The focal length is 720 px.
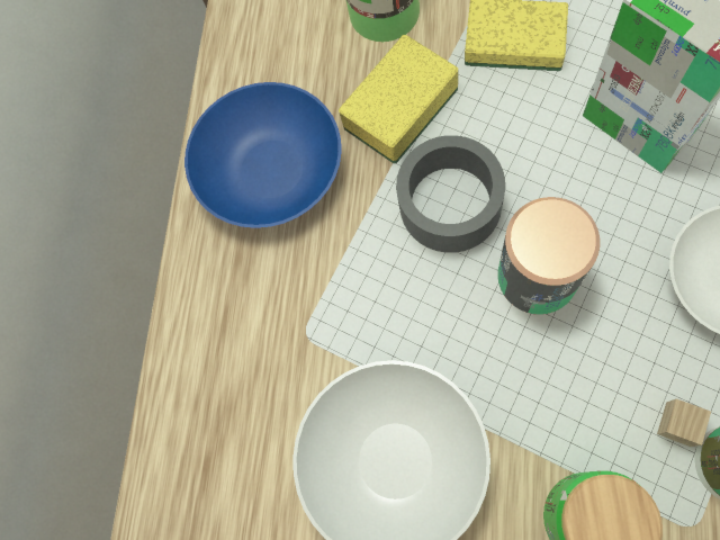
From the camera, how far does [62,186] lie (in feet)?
2.390

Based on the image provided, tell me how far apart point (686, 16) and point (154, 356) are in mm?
540

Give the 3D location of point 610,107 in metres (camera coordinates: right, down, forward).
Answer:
(0.232, -0.151, 0.659)

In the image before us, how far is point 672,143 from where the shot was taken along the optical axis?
0.629 m

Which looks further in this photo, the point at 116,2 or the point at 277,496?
the point at 116,2

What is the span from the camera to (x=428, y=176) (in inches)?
27.92

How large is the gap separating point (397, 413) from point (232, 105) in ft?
1.130

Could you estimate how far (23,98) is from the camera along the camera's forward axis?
2.159 feet

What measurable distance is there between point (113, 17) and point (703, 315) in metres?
0.684

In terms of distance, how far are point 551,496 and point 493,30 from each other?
1.462 ft

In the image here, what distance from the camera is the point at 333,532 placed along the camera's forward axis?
1.923ft

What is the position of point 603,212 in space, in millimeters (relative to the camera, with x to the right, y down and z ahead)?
(232, -55, 677)

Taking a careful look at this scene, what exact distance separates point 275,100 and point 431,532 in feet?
1.425

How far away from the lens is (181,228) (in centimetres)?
72.8

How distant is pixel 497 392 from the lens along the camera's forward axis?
0.642m

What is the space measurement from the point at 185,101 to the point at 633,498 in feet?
2.572

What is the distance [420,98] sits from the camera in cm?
69.0

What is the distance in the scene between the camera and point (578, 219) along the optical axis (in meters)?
0.564

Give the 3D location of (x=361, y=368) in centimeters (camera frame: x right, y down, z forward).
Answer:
(0.2, 8.3, 60.9)
